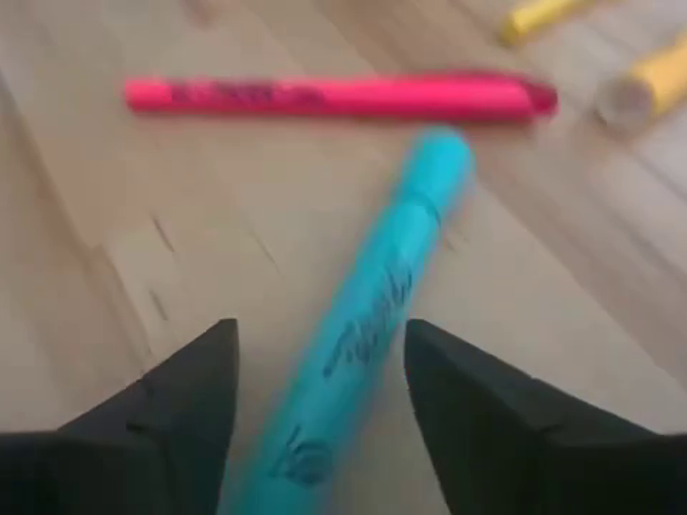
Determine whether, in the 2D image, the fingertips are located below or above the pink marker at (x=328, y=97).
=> Below
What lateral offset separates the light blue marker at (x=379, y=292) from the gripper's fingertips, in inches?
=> Right 0.5 inches
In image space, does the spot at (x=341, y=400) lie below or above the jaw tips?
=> Below
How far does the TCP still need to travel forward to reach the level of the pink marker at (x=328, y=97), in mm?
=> 59 millimetres
